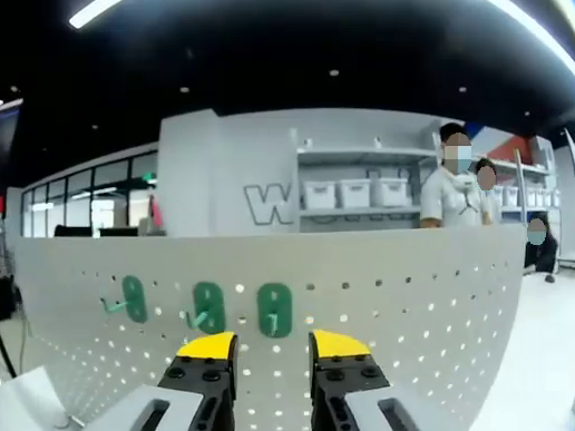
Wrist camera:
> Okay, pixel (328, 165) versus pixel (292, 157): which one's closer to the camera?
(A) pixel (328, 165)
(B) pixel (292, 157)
(B) pixel (292, 157)
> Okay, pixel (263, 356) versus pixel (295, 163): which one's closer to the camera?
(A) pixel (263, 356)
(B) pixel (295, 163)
(A) pixel (263, 356)
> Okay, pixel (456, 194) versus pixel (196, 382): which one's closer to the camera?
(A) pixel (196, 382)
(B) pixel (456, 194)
(A) pixel (196, 382)
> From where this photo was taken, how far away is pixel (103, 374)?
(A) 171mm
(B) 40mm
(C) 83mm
(A) 171mm
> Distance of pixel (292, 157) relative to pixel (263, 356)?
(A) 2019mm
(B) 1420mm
(A) 2019mm
